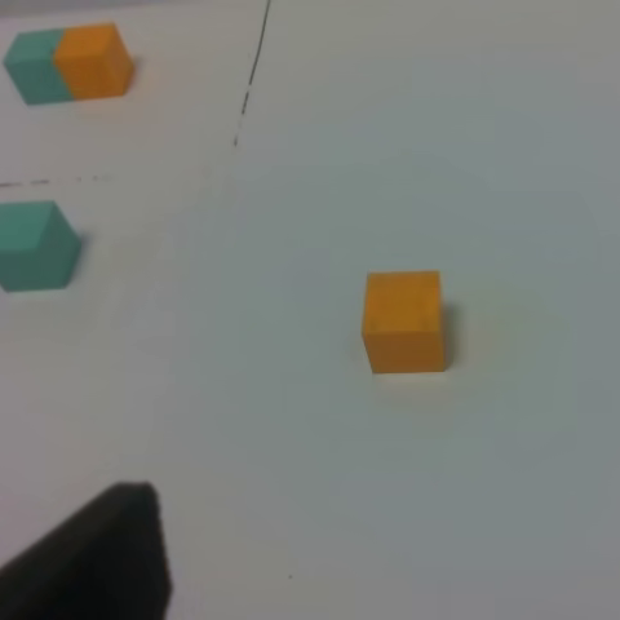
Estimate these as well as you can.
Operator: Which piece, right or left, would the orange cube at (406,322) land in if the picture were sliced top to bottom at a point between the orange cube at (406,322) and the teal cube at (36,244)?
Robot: right
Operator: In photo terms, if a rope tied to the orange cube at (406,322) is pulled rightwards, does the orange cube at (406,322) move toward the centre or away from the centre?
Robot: away from the centre
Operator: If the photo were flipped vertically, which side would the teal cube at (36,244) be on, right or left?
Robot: left
